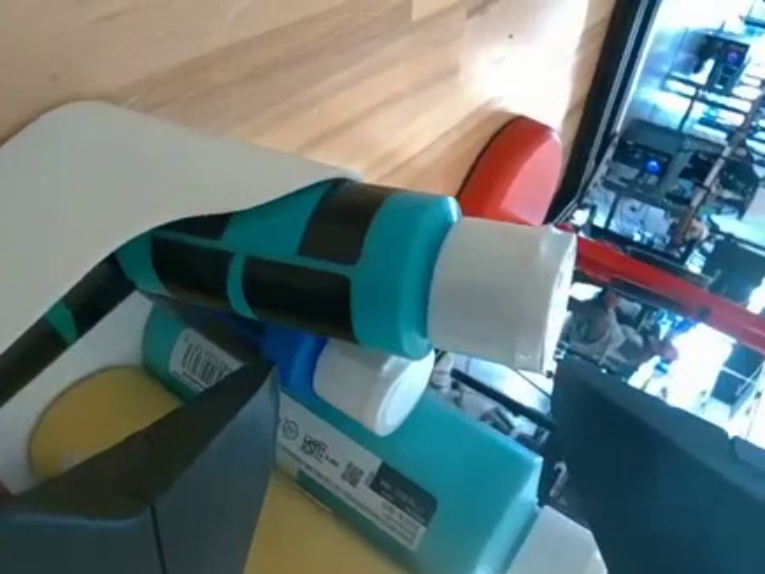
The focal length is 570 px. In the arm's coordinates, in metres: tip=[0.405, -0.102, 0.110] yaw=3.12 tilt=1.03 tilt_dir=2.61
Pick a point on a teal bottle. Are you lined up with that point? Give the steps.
Teal bottle: pixel (341, 279)
Where the gripper would land, going straight down: (272, 329)
Error right in the picture ~ 0.004 m
Error up in the picture ~ 0.019 m
Picture right, in the arm's axes = (cos(yaw), sin(yaw)) = (cos(3.12), sin(3.12)) = (-1.000, 0.022)
Picture up, in the arm's axes = (-sin(yaw), cos(yaw)) = (-0.022, -1.000)
Move = error right * picture right + error up * picture up = 0.004 * (-1.000, 0.022) + 0.019 * (-0.022, -1.000) = (-0.004, -0.019) m
Target = tip + move = (0.405, -0.102) + (-0.004, -0.019) = (0.401, -0.121) m
Length of the move = sqrt((-0.004)**2 + (-0.019)**2) = 0.019 m
Lined up (within 0.02 m)? 0.019 < 0.02, so yes
